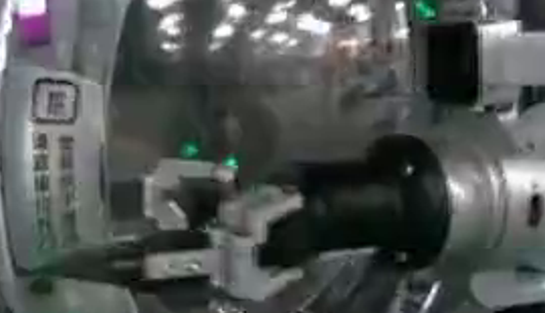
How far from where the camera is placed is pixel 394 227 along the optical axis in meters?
0.350

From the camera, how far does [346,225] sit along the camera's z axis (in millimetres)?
334

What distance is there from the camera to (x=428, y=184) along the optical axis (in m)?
0.353

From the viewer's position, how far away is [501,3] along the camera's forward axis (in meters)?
0.799

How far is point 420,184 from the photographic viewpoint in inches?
13.90

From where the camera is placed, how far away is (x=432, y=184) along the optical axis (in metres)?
0.353
